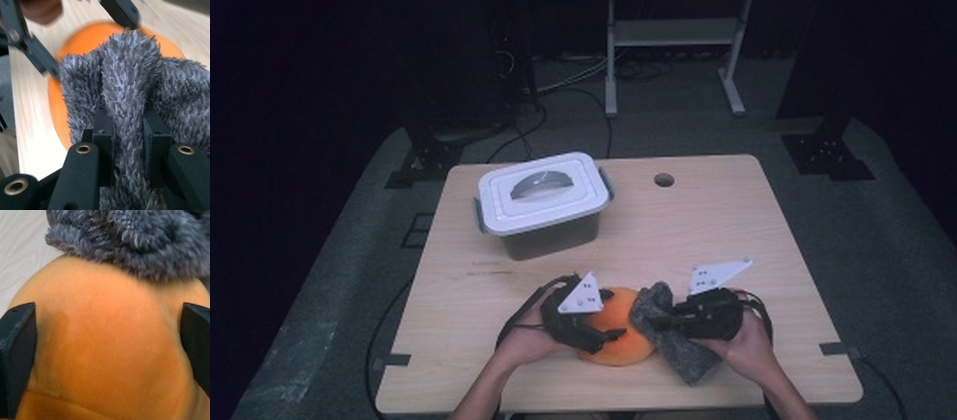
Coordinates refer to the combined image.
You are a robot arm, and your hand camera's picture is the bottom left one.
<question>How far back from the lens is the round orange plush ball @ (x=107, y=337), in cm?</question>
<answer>About 8.9 cm.</answer>
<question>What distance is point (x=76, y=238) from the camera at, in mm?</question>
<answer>About 115 mm.</answer>
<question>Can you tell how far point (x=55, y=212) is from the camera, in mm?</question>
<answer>About 136 mm.</answer>
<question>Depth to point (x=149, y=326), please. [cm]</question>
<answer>About 9.0 cm.</answer>
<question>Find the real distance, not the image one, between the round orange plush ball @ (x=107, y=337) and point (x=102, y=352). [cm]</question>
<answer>About 0.6 cm.</answer>
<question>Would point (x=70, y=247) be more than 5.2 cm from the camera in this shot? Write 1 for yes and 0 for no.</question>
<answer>1</answer>
